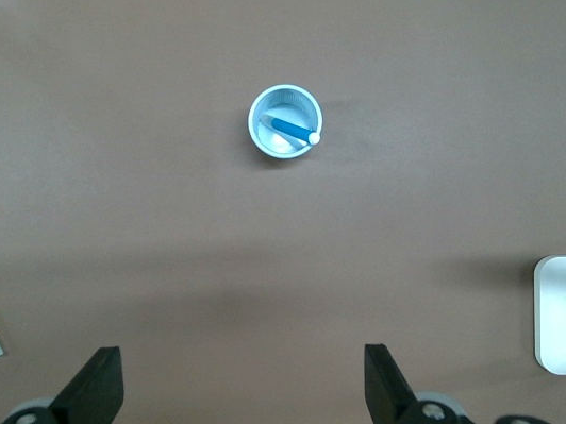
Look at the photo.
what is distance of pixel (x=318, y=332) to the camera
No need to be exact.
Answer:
0.61m or so.
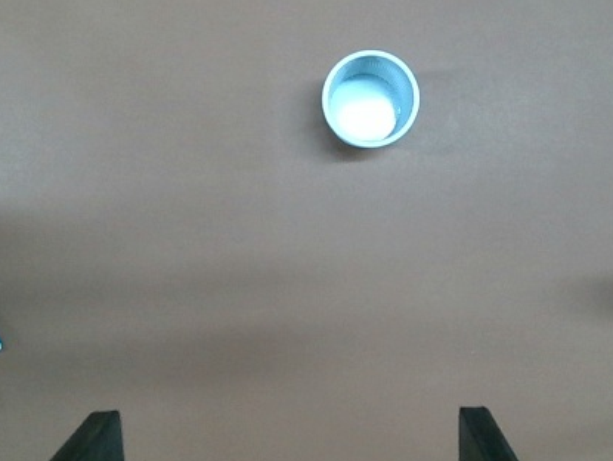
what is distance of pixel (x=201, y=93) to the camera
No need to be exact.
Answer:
0.63m or so.
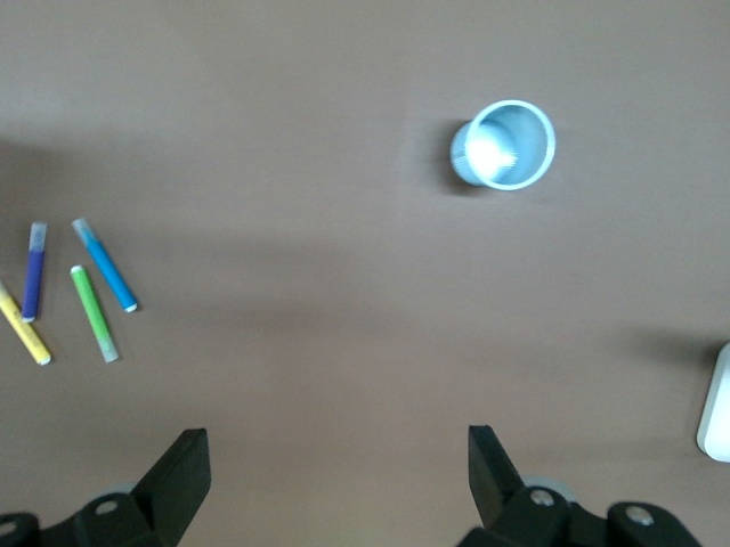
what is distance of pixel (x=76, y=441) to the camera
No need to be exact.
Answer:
0.62m or so.
